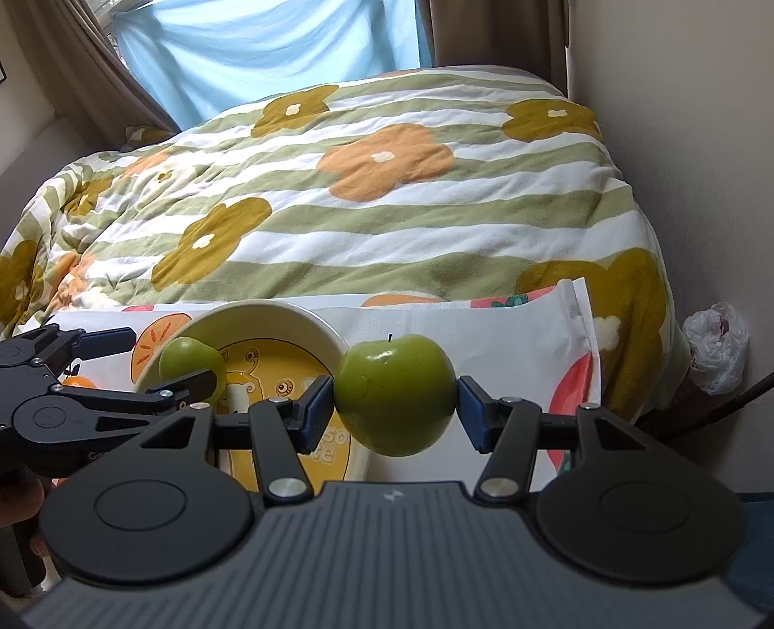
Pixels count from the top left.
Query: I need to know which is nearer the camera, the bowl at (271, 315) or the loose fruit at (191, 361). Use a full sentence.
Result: Of the bowl at (271, 315) and the loose fruit at (191, 361), the shallower in depth is the loose fruit.
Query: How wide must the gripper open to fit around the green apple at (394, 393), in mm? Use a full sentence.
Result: For the green apple at (394, 393), the width is 45 millimeters.
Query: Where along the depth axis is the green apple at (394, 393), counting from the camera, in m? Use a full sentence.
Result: The distance from the camera to the green apple at (394, 393) is 0.121 meters.
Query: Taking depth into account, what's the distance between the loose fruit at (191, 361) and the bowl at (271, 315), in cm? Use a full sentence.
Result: The direct distance between the loose fruit at (191, 361) and the bowl at (271, 315) works out to 6.9 centimeters.
